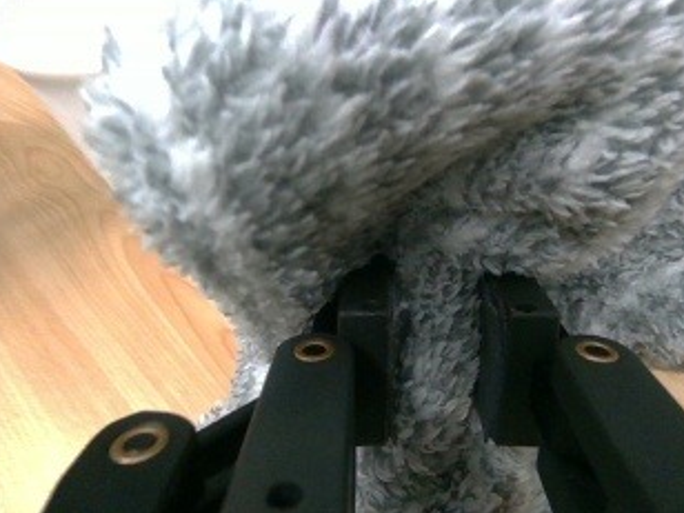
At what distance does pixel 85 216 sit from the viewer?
278 millimetres

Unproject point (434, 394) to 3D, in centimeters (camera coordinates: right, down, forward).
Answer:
(1.6, 2.4, 8.4)

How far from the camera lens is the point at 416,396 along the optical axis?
84mm

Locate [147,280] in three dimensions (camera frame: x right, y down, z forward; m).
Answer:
(-0.094, 0.012, 0.243)

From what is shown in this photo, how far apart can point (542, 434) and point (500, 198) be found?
0.125 feet

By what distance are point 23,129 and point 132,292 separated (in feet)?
0.62

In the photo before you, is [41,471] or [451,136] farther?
[41,471]

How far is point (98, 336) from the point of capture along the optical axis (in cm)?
22.8

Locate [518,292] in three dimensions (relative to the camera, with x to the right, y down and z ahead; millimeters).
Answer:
(30, 6, 79)

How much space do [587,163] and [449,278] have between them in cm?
3.0

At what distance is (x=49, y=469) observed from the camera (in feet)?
0.63

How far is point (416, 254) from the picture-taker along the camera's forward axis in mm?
86

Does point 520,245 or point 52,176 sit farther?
point 52,176

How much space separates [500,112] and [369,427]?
0.174 ft

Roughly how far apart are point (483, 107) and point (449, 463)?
0.06m

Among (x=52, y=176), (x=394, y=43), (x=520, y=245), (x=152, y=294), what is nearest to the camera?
(x=394, y=43)

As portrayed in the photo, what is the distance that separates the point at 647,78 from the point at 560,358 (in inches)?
1.75

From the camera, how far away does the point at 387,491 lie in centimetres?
8.8

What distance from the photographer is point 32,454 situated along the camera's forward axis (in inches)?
7.80

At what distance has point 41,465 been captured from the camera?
195 mm

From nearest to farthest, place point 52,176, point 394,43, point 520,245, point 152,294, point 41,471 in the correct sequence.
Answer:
point 394,43
point 520,245
point 41,471
point 152,294
point 52,176

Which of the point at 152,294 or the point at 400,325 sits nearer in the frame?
the point at 400,325

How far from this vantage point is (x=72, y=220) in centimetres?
27.9
